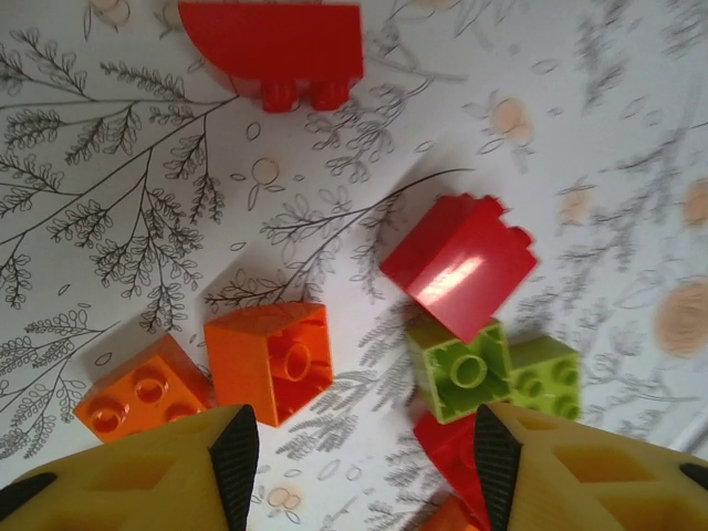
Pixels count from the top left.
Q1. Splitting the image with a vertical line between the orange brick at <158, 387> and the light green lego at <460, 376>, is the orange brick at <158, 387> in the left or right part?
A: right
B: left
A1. B

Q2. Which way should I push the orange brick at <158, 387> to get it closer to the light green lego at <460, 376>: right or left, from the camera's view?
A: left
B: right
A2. B

